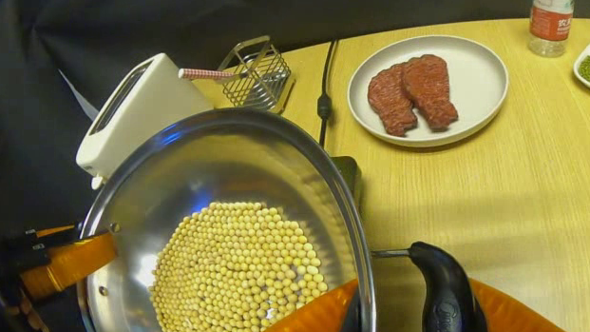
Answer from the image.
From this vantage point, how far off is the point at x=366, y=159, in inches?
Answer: Its depth is about 13.9 in.
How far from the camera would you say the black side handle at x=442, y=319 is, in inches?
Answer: Depth: 3.6 in.
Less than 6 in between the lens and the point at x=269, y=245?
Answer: No
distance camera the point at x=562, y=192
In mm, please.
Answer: 206 mm or so.
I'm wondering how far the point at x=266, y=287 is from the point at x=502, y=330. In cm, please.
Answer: About 15.8 cm.
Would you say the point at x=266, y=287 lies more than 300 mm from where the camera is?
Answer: No
